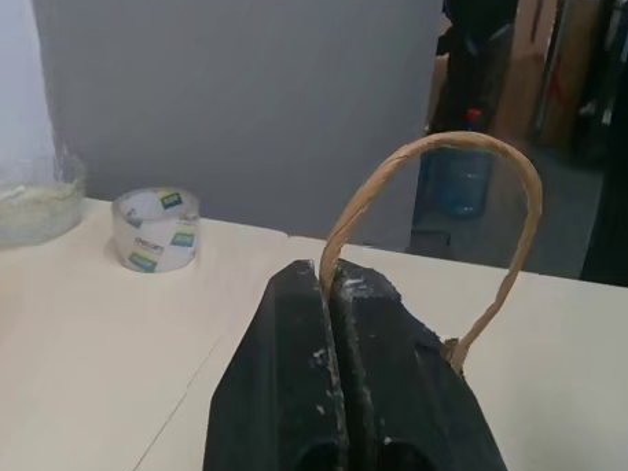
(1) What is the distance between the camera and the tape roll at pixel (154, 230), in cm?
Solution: Approximately 52.0 cm
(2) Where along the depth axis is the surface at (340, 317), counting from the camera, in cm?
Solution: Approximately 7.4 cm
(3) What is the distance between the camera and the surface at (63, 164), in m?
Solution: Approximately 0.674 m
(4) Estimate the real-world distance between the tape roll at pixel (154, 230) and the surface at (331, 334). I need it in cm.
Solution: Approximately 47.6 cm
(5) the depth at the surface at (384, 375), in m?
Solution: Approximately 0.064 m
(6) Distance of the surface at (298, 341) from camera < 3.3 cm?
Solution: No
